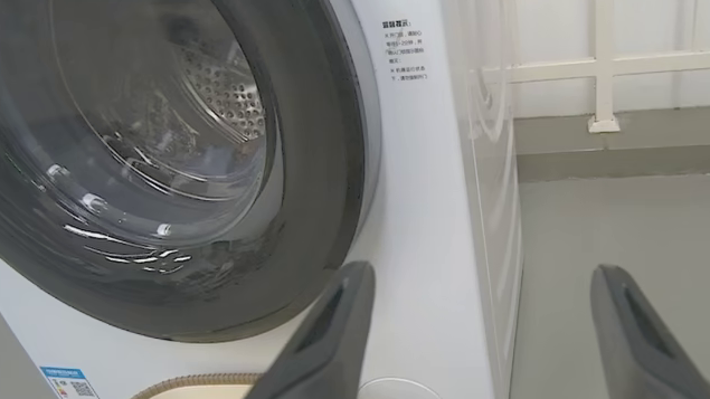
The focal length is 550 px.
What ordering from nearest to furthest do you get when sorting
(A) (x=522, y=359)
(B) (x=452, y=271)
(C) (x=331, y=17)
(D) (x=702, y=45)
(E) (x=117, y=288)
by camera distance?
(C) (x=331, y=17)
(B) (x=452, y=271)
(E) (x=117, y=288)
(A) (x=522, y=359)
(D) (x=702, y=45)

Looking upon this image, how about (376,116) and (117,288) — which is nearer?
(376,116)

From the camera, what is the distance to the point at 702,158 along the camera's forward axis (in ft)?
3.42

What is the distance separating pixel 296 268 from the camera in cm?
48.1

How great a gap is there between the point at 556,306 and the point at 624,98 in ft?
2.10

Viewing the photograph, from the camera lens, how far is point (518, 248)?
0.81 m

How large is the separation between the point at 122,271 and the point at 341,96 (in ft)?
1.01

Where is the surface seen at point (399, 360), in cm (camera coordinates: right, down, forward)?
(4.6, 16.2, 56.1)

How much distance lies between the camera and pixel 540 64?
1.09m

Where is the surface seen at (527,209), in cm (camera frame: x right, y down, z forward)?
(34.8, 2.1, 108.3)

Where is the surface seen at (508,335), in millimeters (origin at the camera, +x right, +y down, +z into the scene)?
(184, 166, 651)

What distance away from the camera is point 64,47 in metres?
0.56

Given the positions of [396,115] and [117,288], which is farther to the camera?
[117,288]

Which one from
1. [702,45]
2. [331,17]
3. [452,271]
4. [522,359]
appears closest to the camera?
[331,17]

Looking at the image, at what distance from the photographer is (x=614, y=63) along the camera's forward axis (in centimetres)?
104.5

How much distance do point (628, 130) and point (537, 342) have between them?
647 millimetres

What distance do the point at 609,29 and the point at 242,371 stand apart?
886mm

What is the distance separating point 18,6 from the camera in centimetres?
53.5

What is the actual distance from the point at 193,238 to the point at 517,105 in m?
0.83

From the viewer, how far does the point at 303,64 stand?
1.323 feet

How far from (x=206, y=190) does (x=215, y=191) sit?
0.01 meters

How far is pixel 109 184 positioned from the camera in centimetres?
61.9

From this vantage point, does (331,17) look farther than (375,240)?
No
